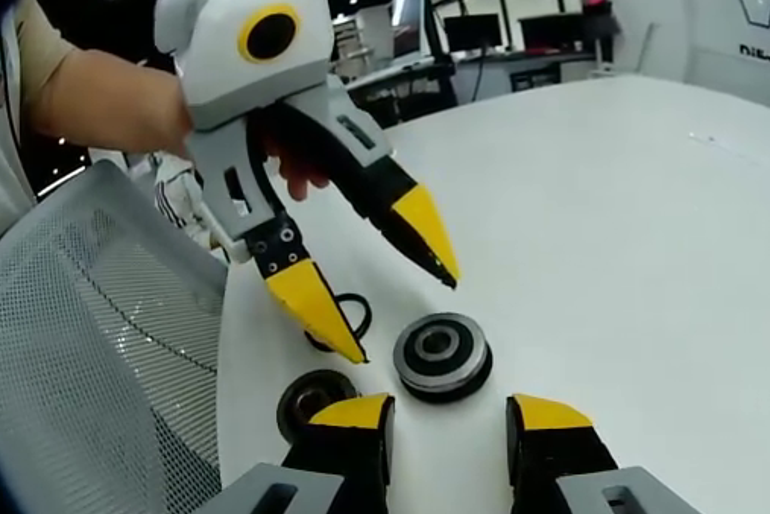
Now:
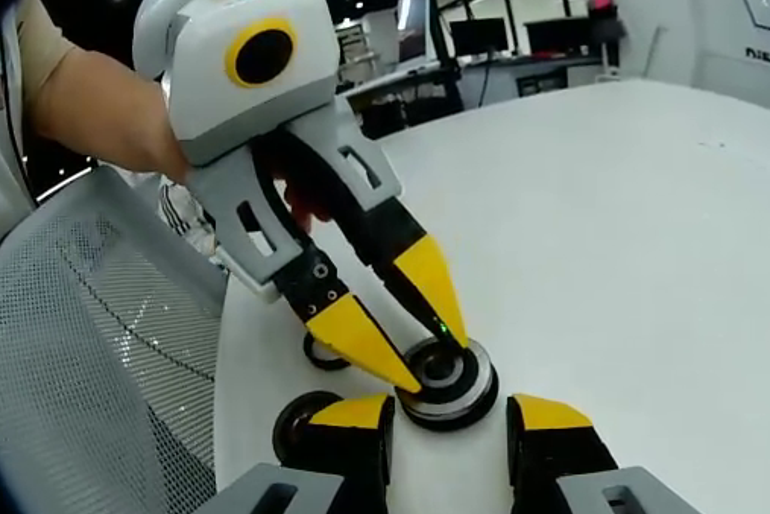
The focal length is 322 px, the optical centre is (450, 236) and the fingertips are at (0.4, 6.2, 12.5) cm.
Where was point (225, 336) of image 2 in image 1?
[227, 326]
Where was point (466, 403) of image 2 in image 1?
[460, 375]
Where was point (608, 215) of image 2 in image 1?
[598, 205]
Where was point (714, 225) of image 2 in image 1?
[703, 217]
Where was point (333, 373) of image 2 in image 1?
[329, 354]
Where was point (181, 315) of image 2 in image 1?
[182, 306]
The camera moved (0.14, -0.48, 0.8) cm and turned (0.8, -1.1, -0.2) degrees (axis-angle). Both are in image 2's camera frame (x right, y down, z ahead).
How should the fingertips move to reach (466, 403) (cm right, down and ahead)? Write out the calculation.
Same point in image 1: (460, 375)
Lens distortion: too large to triangulate
Depth ≈ 11.1 cm
Right of the camera ≈ 0.6 cm
Down from the camera ≈ 6.3 cm
Offset = (right, down, depth) - fingertips = (0.6, 6.3, 11.1) - (0.4, 6.2, 12.5) = (0.2, 0.1, -1.4) cm
Is that point where the fingertips would close? yes
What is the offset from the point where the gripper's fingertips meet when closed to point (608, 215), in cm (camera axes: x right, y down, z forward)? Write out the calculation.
Same point in image 1: (598, 205)
Lens distortion: small
With the camera's turn undone = (598, 205) rotated by (-0.8, 1.1, 0.2) degrees = (605, 210)
Disparity in y = 210 - 215 = -5 px, too small to triangulate
Depth ≈ 22.6 cm
Right of the camera ≈ 12.1 cm
Down from the camera ≈ -1.7 cm
Offset = (right, down, depth) - fingertips = (12.1, -1.7, 22.6) - (0.4, 6.2, 12.5) = (11.7, -7.9, 10.1) cm
Is that point where the fingertips would close? no
